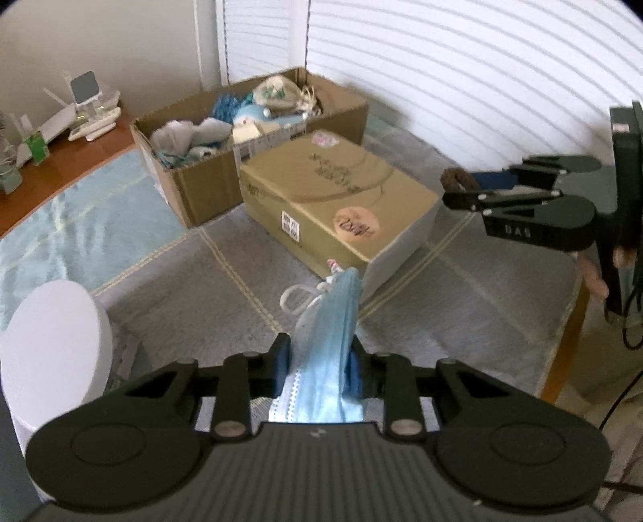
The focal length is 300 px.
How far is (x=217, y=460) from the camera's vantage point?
0.049 metres

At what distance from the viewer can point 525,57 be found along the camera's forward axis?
20.2cm

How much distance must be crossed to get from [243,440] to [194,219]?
0.755 ft

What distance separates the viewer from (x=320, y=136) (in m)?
0.249

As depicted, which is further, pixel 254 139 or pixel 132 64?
pixel 132 64

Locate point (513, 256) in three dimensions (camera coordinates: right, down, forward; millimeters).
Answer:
(202, -13, 262)

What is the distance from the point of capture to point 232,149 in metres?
0.222

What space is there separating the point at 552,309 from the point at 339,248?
0.747 ft

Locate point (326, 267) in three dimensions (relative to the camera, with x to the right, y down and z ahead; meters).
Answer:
(0.006, -0.001, 0.215)

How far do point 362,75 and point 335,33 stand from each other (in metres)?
0.092

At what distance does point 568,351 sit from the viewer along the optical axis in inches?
7.94

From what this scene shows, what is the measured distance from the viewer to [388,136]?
361 millimetres

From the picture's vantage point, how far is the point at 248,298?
0.224 meters

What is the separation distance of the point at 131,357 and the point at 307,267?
155 mm

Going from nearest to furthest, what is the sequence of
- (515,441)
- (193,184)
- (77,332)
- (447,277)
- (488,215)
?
(515,441) < (77,332) < (488,215) < (193,184) < (447,277)

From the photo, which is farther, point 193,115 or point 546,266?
point 193,115

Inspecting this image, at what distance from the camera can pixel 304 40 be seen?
42.6 cm

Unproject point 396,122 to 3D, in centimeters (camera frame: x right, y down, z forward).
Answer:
(11.9, -22.4, 40.7)

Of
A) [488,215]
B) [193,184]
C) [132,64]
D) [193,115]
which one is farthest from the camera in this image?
[132,64]

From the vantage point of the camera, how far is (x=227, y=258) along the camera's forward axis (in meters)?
0.243

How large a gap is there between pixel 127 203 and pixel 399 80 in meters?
0.390

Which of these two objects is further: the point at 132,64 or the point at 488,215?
the point at 132,64

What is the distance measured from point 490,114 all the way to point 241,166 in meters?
0.298
